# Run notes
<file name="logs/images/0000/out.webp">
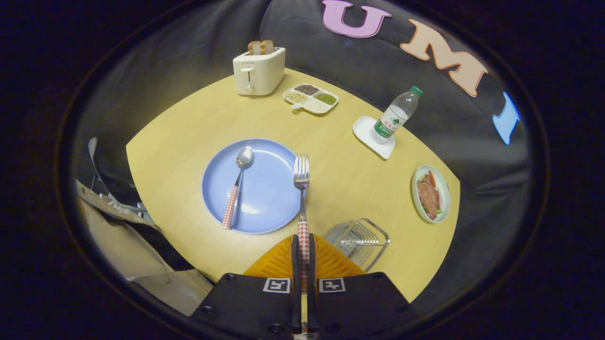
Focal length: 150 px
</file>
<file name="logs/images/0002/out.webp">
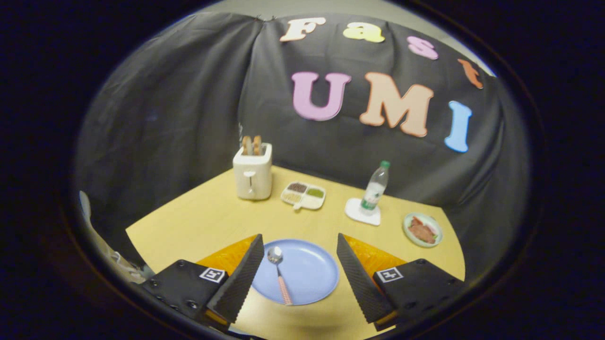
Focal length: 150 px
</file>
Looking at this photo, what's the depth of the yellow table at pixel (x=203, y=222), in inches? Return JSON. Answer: {"result_in": 15.5}
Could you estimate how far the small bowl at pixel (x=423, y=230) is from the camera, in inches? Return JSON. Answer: {"result_in": 15.6}
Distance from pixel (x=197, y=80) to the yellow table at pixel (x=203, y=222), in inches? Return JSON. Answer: {"result_in": 33.4}
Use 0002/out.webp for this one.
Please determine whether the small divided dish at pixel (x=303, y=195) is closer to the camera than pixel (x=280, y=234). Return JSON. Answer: {"result": false}
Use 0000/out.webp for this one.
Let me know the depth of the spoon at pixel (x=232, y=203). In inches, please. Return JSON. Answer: {"result_in": 10.0}
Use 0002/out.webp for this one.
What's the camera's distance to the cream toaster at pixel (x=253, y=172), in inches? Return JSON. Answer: {"result_in": 19.2}
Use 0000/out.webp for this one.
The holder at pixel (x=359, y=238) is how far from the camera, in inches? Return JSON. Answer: {"result_in": 10.9}
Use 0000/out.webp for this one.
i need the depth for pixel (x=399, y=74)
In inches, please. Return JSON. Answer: {"result_in": 14.3}
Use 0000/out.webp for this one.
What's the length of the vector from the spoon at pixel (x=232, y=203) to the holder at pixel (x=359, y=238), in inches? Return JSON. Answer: {"result_in": 10.1}
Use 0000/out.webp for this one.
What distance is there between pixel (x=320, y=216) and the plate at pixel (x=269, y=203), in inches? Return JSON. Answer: {"result_in": 4.0}
